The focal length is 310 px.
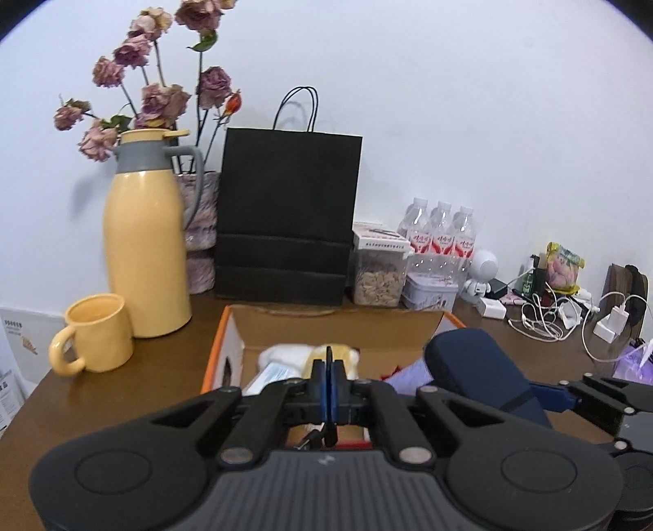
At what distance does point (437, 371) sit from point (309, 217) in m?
0.42

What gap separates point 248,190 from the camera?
1.680 feet

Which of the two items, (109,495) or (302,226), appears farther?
(302,226)

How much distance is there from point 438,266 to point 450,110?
380 millimetres

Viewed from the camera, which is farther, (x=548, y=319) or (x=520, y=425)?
(x=548, y=319)

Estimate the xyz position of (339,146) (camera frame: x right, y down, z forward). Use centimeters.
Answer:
(2.1, -26.1, 48.9)

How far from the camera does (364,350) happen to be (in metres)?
0.45

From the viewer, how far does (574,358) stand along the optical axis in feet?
1.55

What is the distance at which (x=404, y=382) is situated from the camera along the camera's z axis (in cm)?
32.9

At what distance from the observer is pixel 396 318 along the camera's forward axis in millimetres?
438

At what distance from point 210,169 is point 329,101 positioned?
29.5 centimetres

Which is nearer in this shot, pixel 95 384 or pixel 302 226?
pixel 95 384

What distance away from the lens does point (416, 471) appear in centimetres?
5.6

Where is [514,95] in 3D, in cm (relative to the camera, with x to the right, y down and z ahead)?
(48.9, -52.2, 55.5)

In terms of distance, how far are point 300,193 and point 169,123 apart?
26.4cm

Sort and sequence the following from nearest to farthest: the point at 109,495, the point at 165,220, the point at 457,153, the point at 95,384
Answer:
the point at 109,495
the point at 95,384
the point at 165,220
the point at 457,153

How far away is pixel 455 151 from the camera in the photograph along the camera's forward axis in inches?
24.18

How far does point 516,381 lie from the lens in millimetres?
169

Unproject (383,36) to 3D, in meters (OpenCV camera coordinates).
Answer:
(0.124, -0.583, 0.490)

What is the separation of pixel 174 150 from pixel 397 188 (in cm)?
47.0

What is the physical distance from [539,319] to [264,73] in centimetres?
86.1

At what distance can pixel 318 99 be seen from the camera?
546mm

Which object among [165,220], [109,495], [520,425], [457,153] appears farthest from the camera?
[457,153]
